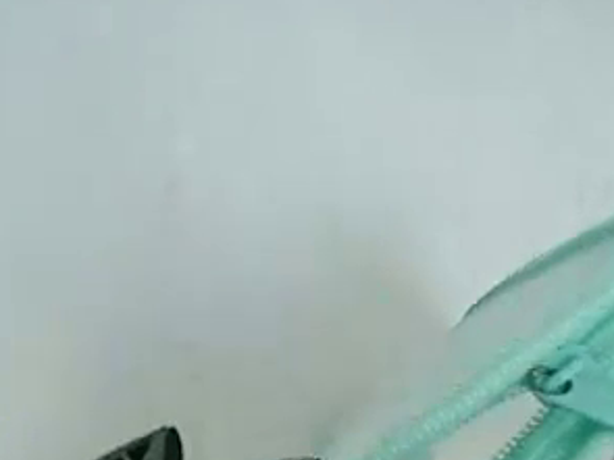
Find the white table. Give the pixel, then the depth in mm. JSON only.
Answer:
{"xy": [273, 55], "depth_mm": 488}

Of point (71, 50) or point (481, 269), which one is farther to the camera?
point (71, 50)

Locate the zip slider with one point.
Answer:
(567, 379)

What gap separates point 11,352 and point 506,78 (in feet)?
0.877

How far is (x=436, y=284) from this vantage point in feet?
1.324

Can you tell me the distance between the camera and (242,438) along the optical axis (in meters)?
0.394

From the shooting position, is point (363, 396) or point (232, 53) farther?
point (232, 53)

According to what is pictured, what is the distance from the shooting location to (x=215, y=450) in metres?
0.394

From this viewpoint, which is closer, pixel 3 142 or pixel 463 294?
pixel 463 294

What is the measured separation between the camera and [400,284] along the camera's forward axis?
408mm

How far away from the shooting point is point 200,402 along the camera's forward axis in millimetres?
407

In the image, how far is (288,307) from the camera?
0.418 metres

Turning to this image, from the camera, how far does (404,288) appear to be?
0.406 metres

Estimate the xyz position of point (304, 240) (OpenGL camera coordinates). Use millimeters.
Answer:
(-1, -5, -432)

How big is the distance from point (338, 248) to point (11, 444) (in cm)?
17.7

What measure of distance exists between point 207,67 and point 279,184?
3.45 inches

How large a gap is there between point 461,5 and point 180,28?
15.0 cm

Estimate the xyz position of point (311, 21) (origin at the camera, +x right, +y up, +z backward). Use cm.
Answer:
(0.2, 10.6, -49.1)

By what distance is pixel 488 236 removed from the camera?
1.336 feet
